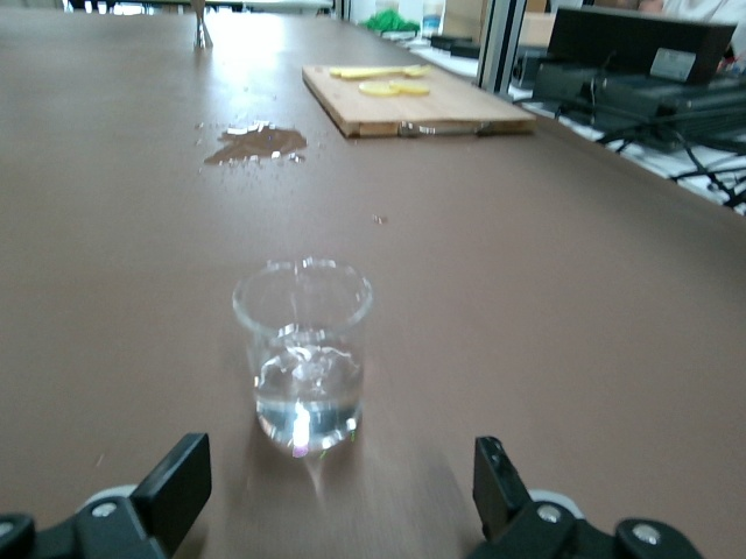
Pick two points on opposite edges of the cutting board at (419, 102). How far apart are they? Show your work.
Real size ≈ 25.4 cm
Endpoints: (319, 100), (512, 104)
Size in the image = √((512 - 319)² + (104 - 100)²) = 193 px
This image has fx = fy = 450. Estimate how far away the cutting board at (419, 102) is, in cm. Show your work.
Distance = focal length · real size / size in the image = 450 · 25.4 / 193 = 59.2 cm
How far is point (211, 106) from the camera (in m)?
0.578
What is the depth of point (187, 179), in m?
0.381
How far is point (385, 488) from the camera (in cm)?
16.2
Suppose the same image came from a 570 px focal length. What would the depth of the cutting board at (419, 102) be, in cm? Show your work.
Distance = focal length · real size / size in the image = 570 · 25.4 / 193 = 75.0 cm
